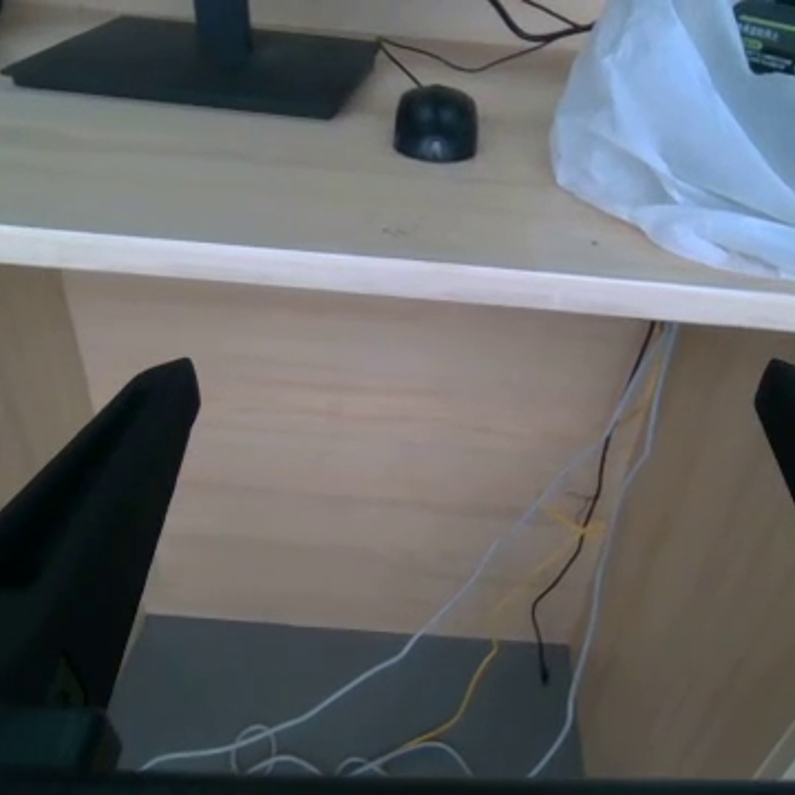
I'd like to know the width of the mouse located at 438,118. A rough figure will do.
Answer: Approximately 5 cm.
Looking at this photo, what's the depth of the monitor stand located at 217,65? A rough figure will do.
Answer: 50 cm or so.
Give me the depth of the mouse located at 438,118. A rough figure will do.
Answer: Close to 40 cm.
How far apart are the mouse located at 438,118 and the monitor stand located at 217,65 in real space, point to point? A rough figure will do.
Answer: About 20 cm, straight-line.
